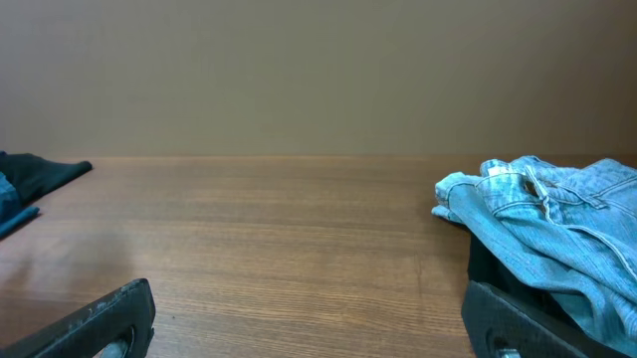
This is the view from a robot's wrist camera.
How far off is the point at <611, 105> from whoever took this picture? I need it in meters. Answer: About 0.524m from the camera.
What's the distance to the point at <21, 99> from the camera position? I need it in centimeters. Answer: That's 67.2cm.
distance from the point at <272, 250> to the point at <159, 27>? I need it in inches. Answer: I get 17.4in.
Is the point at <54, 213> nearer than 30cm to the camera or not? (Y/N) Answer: N
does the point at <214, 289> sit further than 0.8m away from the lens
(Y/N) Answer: N
